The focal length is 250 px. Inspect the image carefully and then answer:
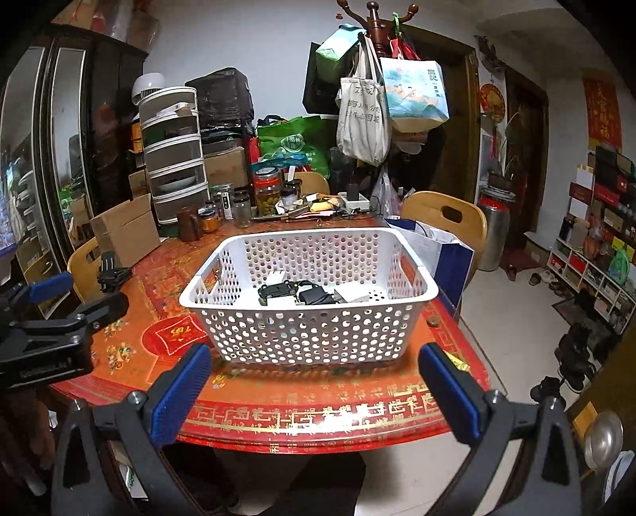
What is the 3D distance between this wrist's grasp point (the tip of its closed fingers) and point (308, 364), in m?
0.208

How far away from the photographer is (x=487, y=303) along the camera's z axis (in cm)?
151.2

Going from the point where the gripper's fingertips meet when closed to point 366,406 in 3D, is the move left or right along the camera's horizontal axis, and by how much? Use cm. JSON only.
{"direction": "right", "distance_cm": 6.1}

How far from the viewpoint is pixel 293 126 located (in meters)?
1.200

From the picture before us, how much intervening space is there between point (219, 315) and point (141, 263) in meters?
0.625

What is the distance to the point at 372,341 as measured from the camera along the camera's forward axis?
0.284 metres

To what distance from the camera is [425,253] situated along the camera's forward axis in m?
0.703

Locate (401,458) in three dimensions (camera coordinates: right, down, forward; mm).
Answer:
(353, 757, 741)

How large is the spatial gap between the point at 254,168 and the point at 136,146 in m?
0.831

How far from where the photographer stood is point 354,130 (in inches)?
36.45

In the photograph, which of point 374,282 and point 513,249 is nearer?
point 374,282

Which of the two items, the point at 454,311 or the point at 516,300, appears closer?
the point at 454,311

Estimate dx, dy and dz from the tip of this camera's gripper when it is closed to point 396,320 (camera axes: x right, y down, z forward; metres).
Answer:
(0.091, 0.018, 0.135)

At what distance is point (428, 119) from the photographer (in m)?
0.756

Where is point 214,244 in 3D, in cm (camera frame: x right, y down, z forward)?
(-32.7, -9.3, 74.8)

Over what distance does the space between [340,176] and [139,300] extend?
3.987 ft

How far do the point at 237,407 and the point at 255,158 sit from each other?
1409 mm

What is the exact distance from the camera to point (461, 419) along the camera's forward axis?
0.065 metres

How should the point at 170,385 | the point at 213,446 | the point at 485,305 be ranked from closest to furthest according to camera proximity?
the point at 170,385 → the point at 213,446 → the point at 485,305

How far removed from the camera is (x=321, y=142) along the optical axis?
1.277 meters

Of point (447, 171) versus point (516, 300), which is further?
point (447, 171)

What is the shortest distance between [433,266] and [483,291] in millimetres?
1388

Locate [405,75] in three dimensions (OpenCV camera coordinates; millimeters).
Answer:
(353, -772, 676)

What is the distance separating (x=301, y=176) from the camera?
1280mm

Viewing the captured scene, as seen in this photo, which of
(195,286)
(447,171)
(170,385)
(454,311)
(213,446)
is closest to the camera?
(170,385)

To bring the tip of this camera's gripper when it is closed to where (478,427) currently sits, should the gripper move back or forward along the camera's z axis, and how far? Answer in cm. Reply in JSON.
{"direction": "back", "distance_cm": 7.5}

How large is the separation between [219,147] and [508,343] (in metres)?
2.072
